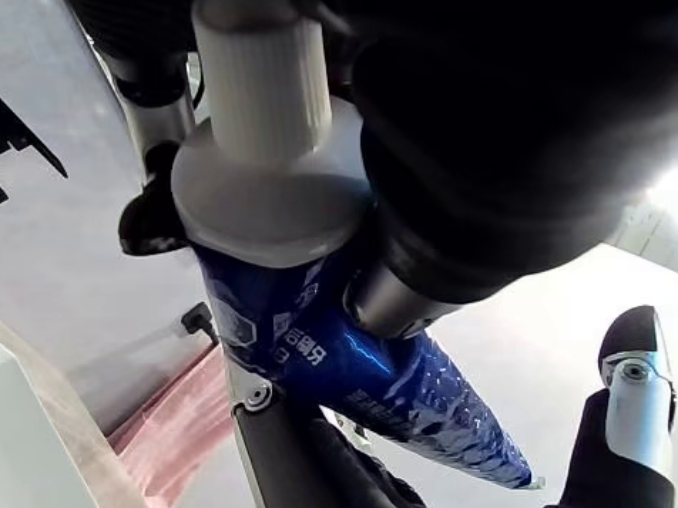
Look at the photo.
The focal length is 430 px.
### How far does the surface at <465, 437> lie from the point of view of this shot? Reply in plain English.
The distance from the camera to the surface at <465, 437> is 14.9 cm.

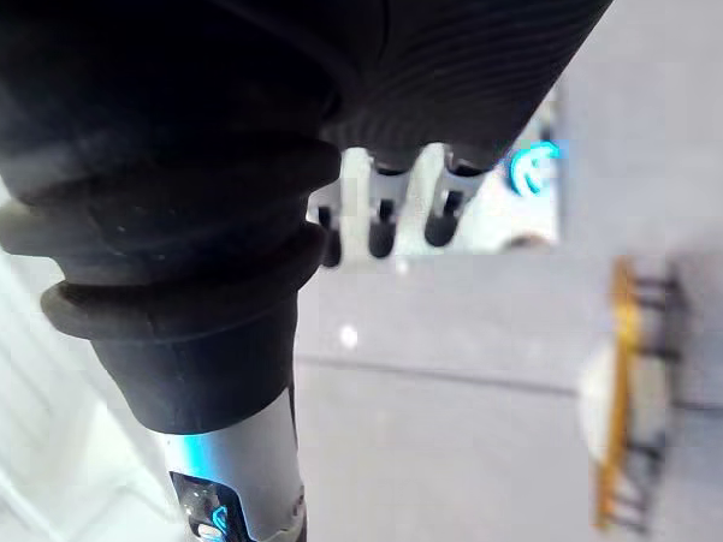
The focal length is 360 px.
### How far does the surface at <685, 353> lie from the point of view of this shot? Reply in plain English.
The distance from the camera to the surface at <685, 353> is 43.1 cm.

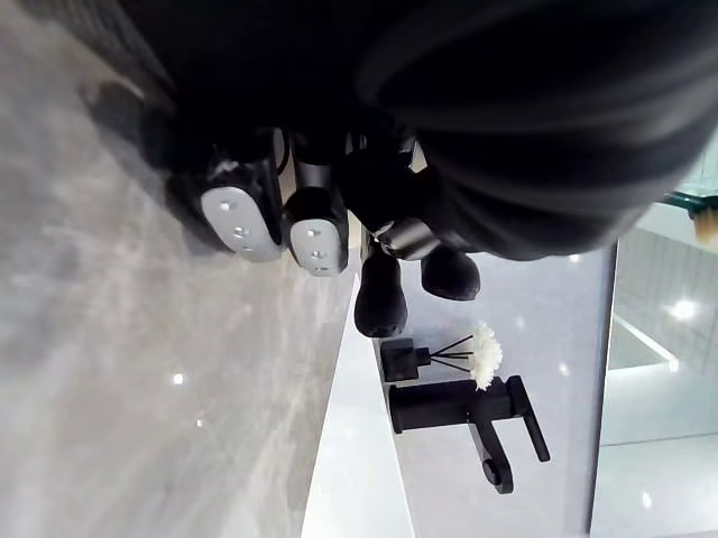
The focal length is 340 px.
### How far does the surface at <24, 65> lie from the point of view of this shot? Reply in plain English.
The distance from the camera to the surface at <24, 65> is 4.5 cm.

